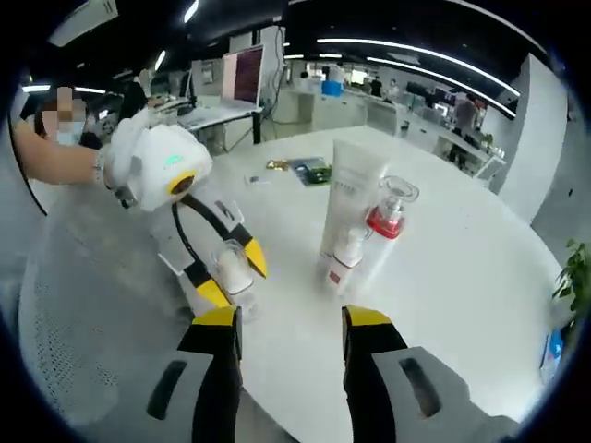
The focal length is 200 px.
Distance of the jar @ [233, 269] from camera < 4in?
No.
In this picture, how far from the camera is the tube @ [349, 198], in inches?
8.0in.
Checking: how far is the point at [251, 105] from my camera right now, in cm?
58.5cm.
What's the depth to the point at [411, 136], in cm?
181.6cm.
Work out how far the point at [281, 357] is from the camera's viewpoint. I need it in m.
0.190m.
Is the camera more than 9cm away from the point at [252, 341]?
Yes.
